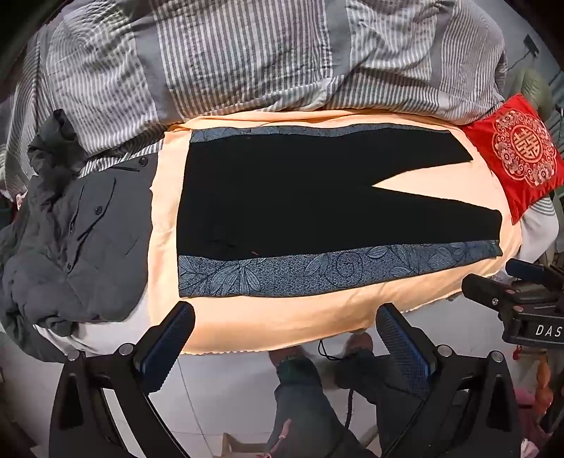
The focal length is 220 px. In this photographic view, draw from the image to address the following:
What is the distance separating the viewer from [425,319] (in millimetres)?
839

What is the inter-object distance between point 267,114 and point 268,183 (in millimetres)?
211

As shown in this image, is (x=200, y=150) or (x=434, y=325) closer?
(x=200, y=150)

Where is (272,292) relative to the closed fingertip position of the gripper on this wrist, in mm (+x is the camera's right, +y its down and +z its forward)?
(-15, 52, 210)

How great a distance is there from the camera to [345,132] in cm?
49.2

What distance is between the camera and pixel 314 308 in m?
0.359

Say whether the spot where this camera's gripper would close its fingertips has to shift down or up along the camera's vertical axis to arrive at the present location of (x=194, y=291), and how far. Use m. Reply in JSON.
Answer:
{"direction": "down", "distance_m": 0.050}

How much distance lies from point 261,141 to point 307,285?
1.036 feet

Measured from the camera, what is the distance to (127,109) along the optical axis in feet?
1.123

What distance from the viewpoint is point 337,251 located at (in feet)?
1.200

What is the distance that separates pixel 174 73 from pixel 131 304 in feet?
1.578

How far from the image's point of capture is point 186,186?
37.7 cm

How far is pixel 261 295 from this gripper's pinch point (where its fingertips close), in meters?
0.217

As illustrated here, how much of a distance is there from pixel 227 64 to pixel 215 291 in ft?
1.513

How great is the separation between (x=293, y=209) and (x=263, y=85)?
12.13 inches

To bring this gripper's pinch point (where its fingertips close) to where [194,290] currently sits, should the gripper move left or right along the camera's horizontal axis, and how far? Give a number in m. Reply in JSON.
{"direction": "left", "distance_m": 0.140}

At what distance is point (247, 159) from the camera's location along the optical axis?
0.414 meters

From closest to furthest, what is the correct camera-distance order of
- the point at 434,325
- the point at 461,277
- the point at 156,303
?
the point at 156,303 < the point at 461,277 < the point at 434,325

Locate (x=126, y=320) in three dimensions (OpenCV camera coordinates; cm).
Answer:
(-29.8, 15.7, 31.7)

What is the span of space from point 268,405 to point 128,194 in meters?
0.881

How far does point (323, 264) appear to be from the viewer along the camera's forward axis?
0.358m

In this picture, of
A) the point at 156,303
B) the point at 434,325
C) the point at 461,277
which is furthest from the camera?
the point at 434,325

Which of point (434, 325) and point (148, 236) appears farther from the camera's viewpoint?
point (434, 325)

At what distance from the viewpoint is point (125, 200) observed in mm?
381

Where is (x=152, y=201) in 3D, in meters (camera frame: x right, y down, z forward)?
(-0.253, -0.073, 0.365)

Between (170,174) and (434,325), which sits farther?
(434,325)

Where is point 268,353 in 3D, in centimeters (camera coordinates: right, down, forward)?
(-4.9, 43.1, 73.5)
